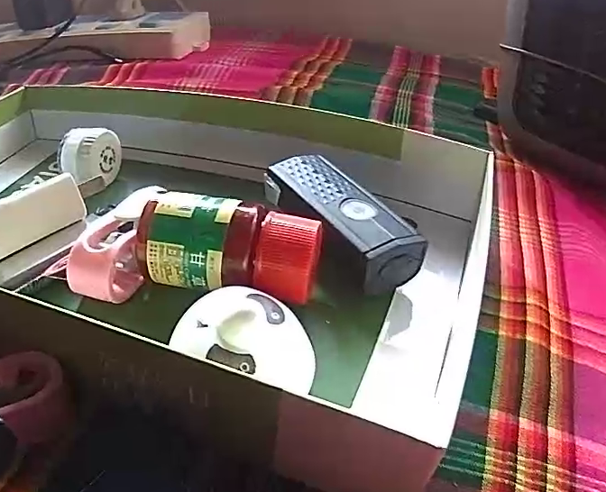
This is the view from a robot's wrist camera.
Give the depth of the spot at pixel <605, 161> relative to the camera. Give it in centimetres. Tell me briefly. 28.7 cm, roughly.
Which has more distance from the camera: the spot at pixel <93, 41> or the spot at pixel <353, 435>? Answer in a sentence. The spot at pixel <93, 41> is further away.
How far does the spot at pixel <13, 206> lie from the point of view of this shot (centimetres)? Answer in a sentence. It's about 18.0 cm away.
Depth estimate for the spot at pixel <546, 227>, please. Give it in centimetres. Tell me briefly. Looks like 25.1 cm.
which one closer to camera, the spot at pixel <293, 348> or the spot at pixel <352, 197>? Answer in a sentence. Pretty sure it's the spot at pixel <293, 348>.
Can you measure the spot at pixel <13, 206> to the spot at pixel <93, 41> (centimetres)? Tell me briefly. Best guess: 29.8 cm.
